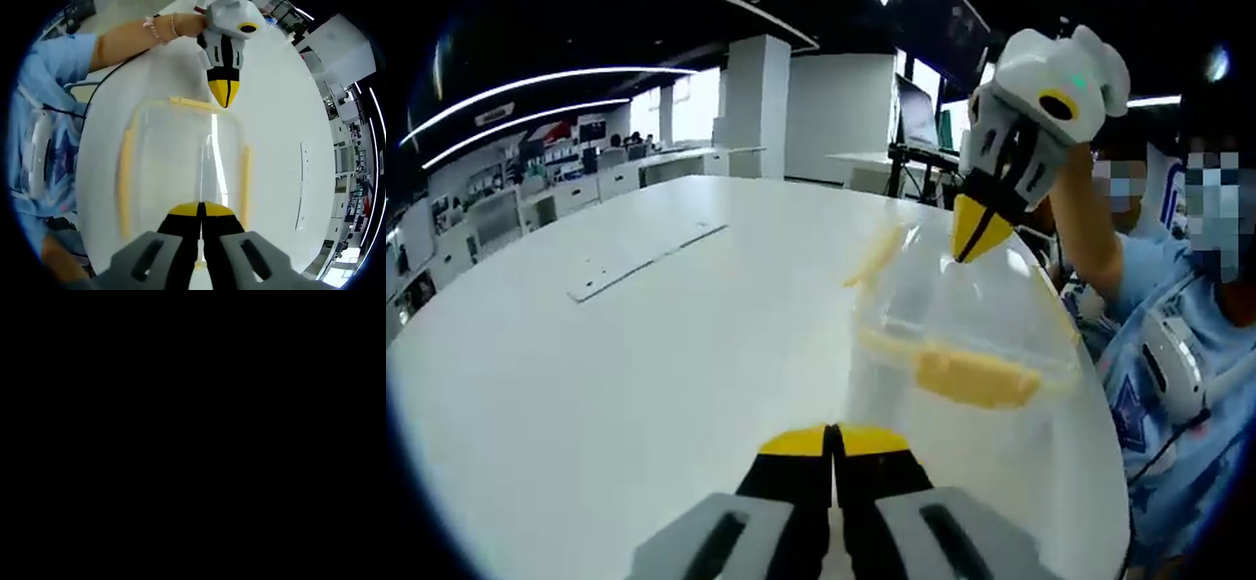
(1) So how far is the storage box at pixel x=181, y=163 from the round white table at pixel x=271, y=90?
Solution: 13.8 inches
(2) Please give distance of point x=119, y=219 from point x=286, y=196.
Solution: 15.0 inches
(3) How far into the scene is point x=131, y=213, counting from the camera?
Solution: 6.4 inches
